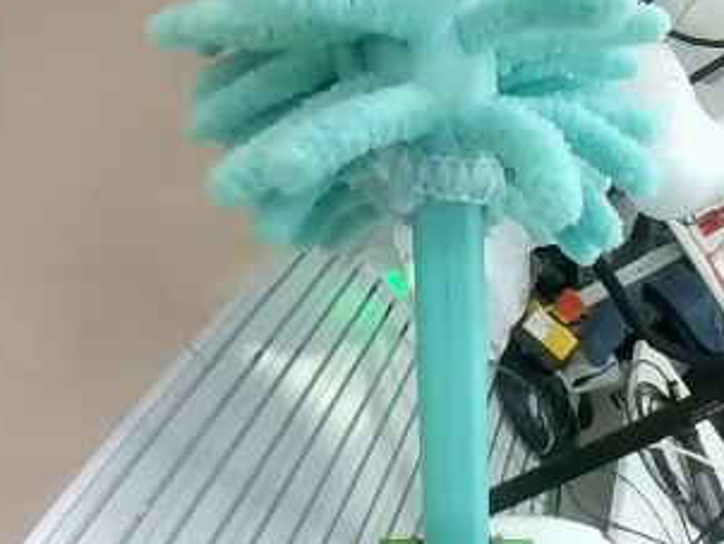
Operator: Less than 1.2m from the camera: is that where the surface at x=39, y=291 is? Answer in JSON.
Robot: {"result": true}
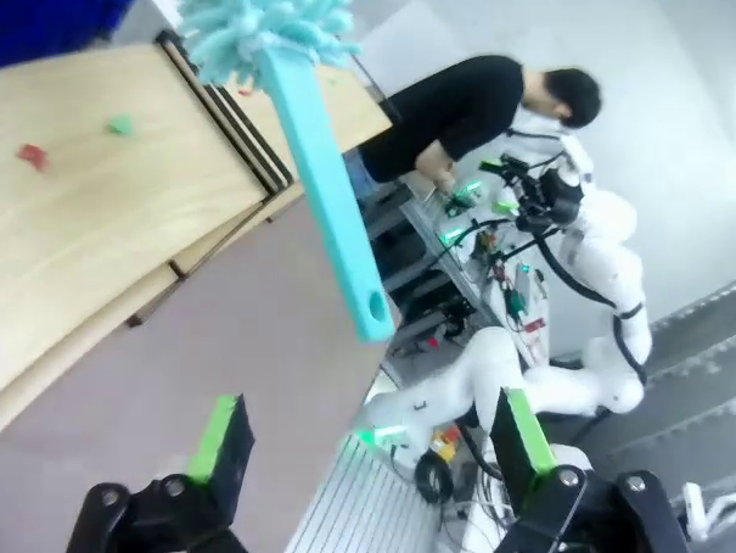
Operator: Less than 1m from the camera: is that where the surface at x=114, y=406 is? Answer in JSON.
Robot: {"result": true}
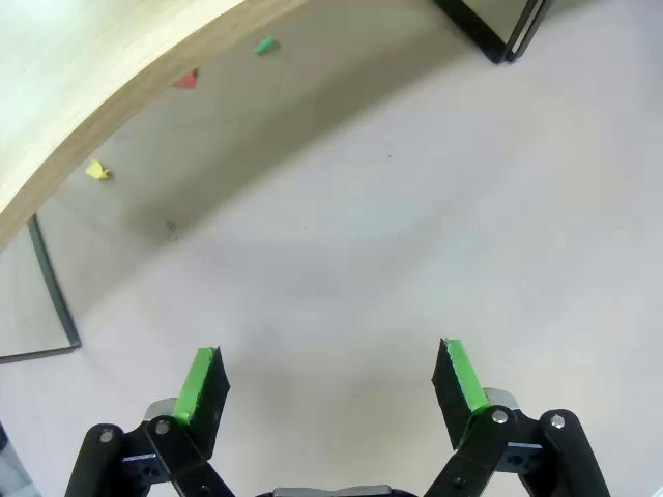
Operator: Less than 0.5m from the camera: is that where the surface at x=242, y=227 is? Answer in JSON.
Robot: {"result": true}
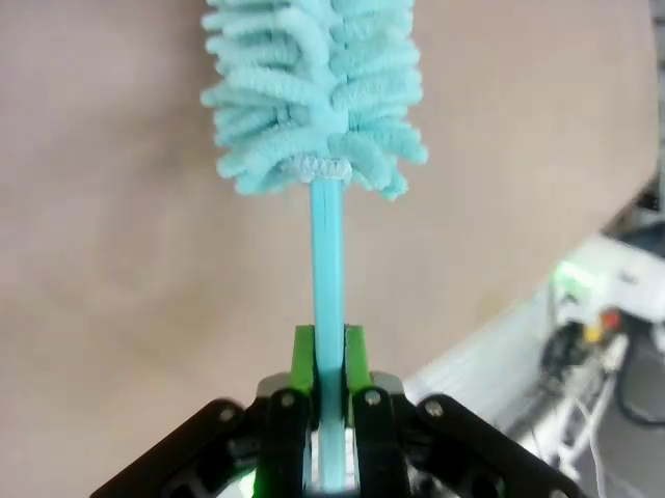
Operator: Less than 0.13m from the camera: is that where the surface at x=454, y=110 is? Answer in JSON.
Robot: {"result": false}
